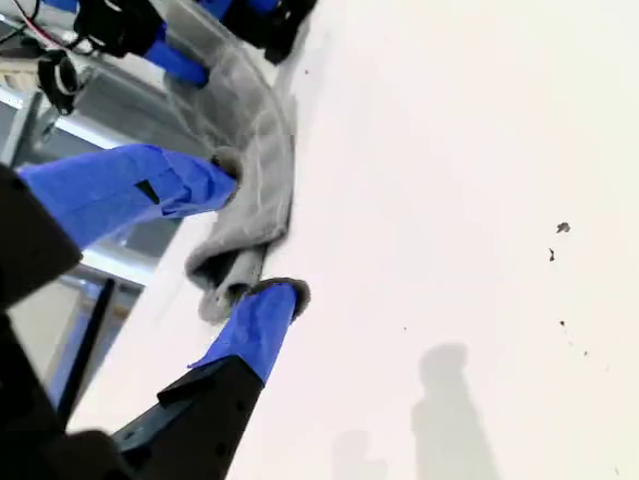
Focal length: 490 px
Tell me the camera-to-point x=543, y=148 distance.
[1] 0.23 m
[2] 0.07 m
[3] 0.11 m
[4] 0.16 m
4
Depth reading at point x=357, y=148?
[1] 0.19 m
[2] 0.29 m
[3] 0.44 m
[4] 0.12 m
2
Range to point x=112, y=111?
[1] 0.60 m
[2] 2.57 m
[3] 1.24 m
2
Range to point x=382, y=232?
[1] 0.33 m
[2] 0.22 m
2
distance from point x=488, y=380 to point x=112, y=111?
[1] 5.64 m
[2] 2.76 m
2
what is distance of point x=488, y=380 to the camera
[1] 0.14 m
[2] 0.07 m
1
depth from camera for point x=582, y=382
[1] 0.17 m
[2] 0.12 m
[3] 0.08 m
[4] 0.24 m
2
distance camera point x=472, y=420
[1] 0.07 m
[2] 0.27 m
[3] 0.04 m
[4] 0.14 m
4
